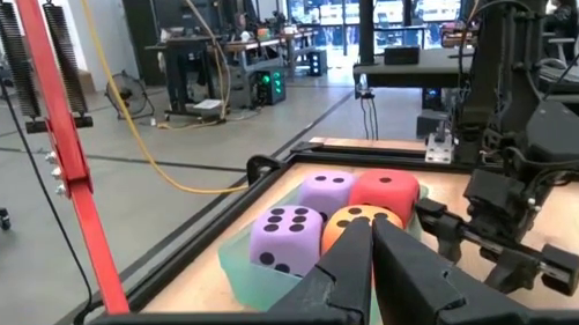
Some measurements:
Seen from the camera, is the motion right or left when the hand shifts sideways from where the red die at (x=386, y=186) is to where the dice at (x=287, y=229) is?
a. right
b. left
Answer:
b.
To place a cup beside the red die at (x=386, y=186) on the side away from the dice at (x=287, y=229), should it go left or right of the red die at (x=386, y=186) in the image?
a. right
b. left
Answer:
a.
